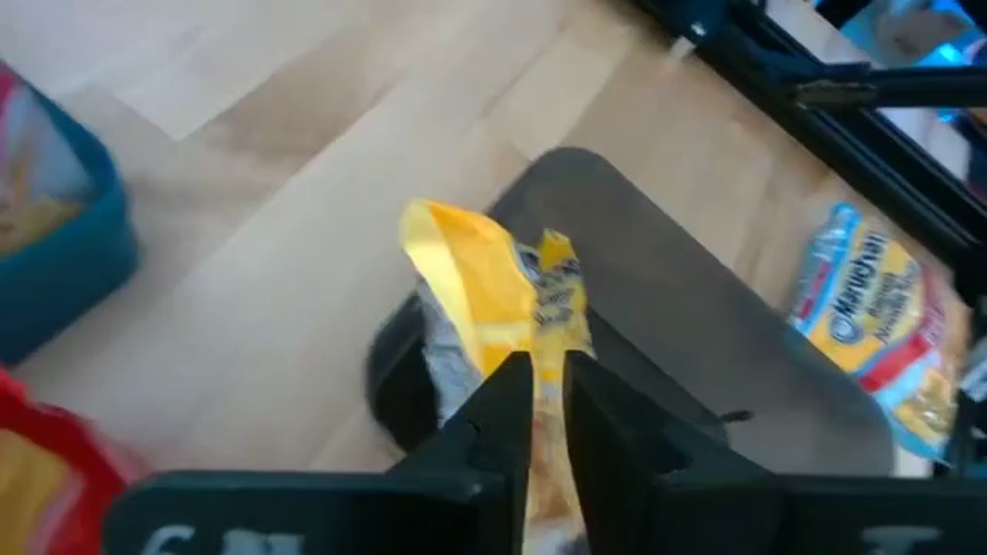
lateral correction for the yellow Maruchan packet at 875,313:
right
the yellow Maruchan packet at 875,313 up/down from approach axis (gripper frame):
down 0.066 m
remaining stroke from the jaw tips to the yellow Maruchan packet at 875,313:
0.183 m
